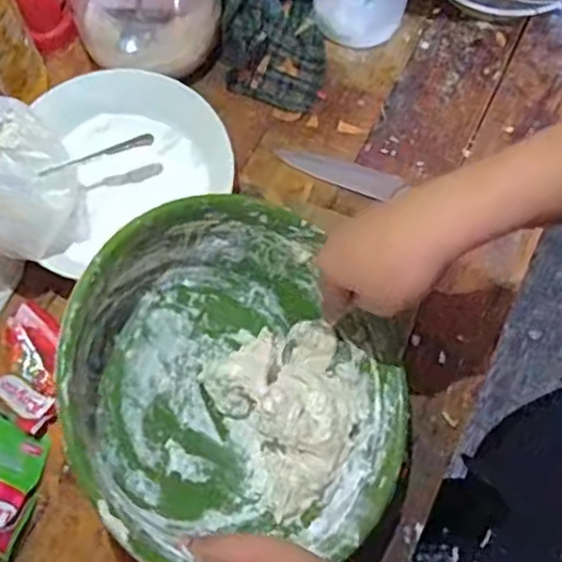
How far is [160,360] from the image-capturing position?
499 millimetres

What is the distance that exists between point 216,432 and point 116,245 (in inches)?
6.42

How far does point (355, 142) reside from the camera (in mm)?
643

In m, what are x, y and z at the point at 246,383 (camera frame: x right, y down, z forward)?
(-0.025, 0.070, 0.490)

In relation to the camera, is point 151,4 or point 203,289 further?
point 151,4

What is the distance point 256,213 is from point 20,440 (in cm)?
25.4

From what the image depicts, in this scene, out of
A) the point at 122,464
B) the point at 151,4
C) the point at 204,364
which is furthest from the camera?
the point at 151,4

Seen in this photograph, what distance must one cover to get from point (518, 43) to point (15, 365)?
21.60 inches

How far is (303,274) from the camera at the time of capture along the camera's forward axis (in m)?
0.52

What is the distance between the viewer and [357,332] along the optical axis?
525 mm

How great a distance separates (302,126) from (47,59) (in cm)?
25.7

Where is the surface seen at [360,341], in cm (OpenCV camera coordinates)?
(5.8, 4.4, 52.2)

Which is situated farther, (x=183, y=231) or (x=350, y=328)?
(x=350, y=328)

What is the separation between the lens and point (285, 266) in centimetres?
52.4

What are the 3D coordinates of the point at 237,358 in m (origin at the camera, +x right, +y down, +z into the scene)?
(-0.031, 0.053, 0.490)

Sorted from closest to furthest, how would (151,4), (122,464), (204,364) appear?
(122,464) → (204,364) → (151,4)

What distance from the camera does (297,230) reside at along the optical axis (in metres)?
0.50

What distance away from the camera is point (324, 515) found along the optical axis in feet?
1.55

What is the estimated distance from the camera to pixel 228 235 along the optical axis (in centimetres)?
49.8

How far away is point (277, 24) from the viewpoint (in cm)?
67.0

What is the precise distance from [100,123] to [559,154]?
1.296 ft

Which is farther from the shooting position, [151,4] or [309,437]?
[151,4]

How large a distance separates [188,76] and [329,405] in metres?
0.33
